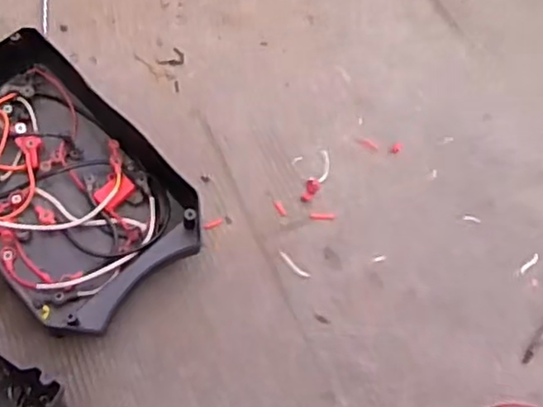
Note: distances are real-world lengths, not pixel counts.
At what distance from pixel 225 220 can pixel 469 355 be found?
11.71 inches

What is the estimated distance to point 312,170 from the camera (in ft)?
2.71

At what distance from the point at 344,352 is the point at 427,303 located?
0.12 m

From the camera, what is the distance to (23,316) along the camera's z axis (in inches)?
27.96

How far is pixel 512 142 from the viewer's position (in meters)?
0.89

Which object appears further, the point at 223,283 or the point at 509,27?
the point at 509,27

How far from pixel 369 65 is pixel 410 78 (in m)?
0.06

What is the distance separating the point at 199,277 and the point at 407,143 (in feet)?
1.06

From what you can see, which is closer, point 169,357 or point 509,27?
point 169,357

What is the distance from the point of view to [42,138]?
76.8 cm

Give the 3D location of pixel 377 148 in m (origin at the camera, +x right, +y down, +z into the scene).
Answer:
(0.131, -0.073, 0.858)

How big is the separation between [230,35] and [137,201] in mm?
280

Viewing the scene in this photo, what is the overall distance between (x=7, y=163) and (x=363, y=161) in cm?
43.9

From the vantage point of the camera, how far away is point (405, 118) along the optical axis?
2.903 ft

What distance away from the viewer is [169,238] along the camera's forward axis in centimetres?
73.4

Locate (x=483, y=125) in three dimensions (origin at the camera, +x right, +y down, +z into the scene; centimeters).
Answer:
(27.1, -10.5, 89.7)

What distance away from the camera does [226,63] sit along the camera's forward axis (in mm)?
870

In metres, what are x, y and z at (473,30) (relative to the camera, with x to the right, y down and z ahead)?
(0.284, -0.249, 0.959)

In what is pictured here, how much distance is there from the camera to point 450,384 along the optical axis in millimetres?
753

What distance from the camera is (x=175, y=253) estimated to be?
70.1 cm
